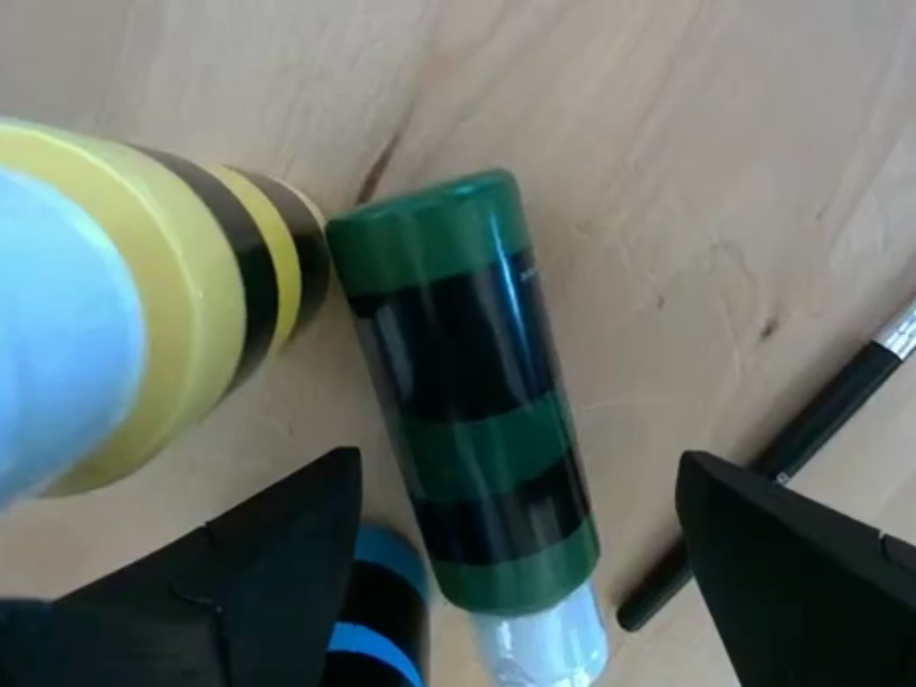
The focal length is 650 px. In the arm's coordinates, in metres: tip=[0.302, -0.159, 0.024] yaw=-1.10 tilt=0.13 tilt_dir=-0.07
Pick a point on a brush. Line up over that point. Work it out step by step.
Brush: at (851, 399)
Going straight down, the gripper lands at: (517, 477)
Offset right in the image ≈ 0.074 m
Offset up in the image ≈ 0.005 m
Image right, in the arm's axes = (cos(yaw), sin(yaw)) = (cos(-1.10), sin(-1.10)) = (0.454, -0.891)
Image up, in the arm's axes = (-sin(yaw), cos(yaw)) = (0.891, 0.454)
Move = offset right · image right + offset up · image up = 0.074 · (0.454, -0.891) + 0.005 · (0.891, 0.454) = (0.038, -0.064) m
New position = tip + move = (0.302, -0.159) + (0.038, -0.064) = (0.340, -0.223) m
Distance to move = √(0.038² + (-0.064)²) = 0.074 m
Lined up to begin with (within 0.02 m)? 0.074 ≥ 0.02, so no
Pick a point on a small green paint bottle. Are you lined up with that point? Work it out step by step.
Small green paint bottle: at (462, 399)
Going straight down, the gripper lands at: (517, 477)
Offset right in the image ≈ -0.010 m
Offset up in the image ≈ 0.014 m
Image right, in the arm's axes = (cos(yaw), sin(yaw)) = (cos(-1.10), sin(-1.10)) = (0.454, -0.891)
Image up, in the arm's axes = (-sin(yaw), cos(yaw)) = (0.891, 0.454)
Move = offset right · image right + offset up · image up = -0.010 · (0.454, -0.891) + 0.014 · (0.891, 0.454) = (0.008, 0.015) m
New position = tip + move = (0.302, -0.159) + (0.008, 0.015) = (0.310, -0.144) m
Distance to move = √(0.008² + 0.015²) = 0.017 m
Lined up (within 0.02 m)? 0.017 < 0.02, so yes
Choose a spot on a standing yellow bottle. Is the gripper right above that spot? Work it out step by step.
Standing yellow bottle: at (52, 339)
Going straight down, the gripper lands at: (517, 477)
Offset right in the image ≈ -0.041 m
Offset up in the image ≈ 0.036 m
Image right, in the arm's axes = (cos(yaw), sin(yaw)) = (cos(-1.10), sin(-1.10)) = (0.454, -0.891)
Image up, in the arm's axes = (-sin(yaw), cos(yaw)) = (0.891, 0.454)
Move = offset right · image right + offset up · image up = -0.041 · (0.454, -0.891) + 0.036 · (0.891, 0.454) = (0.013, 0.053) m
New position = tip + move = (0.302, -0.159) + (0.013, 0.053) = (0.315, -0.106) m
Distance to move = √(0.013² + 0.053²) = 0.055 m
Lined up (within 0.02 m)? 0.055 ≥ 0.02, so no
